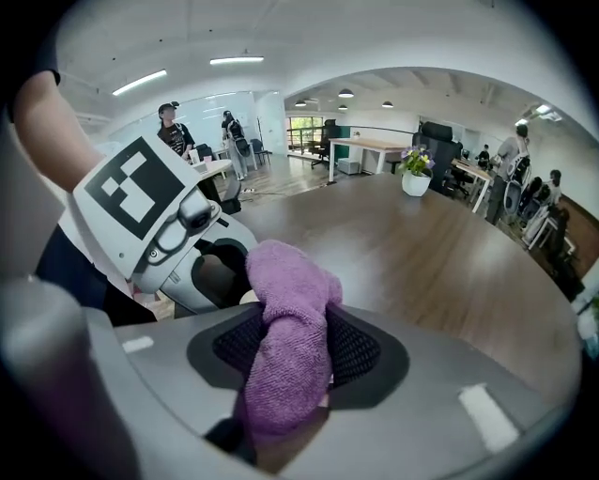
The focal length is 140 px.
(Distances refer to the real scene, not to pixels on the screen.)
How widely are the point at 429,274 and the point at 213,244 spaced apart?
302mm

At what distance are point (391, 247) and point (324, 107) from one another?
6436 mm

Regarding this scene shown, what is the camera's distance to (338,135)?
273.7 centimetres

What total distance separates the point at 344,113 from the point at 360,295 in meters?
6.949

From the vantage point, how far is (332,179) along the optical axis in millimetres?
2450

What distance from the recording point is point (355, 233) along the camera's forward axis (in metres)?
0.262

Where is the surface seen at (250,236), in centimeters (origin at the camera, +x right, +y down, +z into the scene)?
(-5.8, -0.4, 16.2)

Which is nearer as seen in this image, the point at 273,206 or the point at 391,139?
the point at 273,206

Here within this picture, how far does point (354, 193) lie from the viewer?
1.303ft

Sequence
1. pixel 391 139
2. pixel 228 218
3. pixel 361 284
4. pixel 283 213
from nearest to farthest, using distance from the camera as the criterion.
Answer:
pixel 228 218 → pixel 361 284 → pixel 283 213 → pixel 391 139

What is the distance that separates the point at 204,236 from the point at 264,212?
22.7 cm

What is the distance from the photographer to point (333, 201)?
364 millimetres

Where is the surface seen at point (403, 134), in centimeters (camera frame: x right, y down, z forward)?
(170.9, -171.1, 167.9)

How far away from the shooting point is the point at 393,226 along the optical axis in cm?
27.0

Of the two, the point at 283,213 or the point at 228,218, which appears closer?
the point at 228,218

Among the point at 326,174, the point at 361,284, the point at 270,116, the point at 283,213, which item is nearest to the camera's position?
the point at 361,284

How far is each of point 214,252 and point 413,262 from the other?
29.7 cm

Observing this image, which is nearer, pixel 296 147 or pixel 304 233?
pixel 304 233

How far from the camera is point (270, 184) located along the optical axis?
2.675 metres

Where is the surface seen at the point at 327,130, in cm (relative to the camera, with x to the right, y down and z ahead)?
(64.2, -252.7, 273.6)

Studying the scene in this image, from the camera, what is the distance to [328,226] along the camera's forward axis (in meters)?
0.283

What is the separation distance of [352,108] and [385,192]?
21.078 ft

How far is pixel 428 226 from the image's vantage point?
0.855 feet
